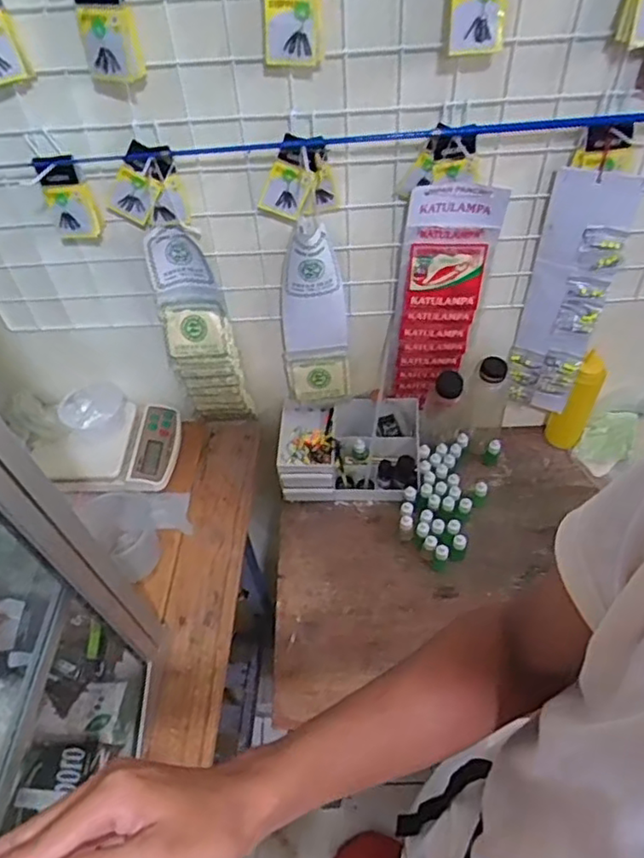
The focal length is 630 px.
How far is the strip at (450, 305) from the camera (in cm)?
88.2
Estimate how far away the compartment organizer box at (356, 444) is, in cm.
105.3
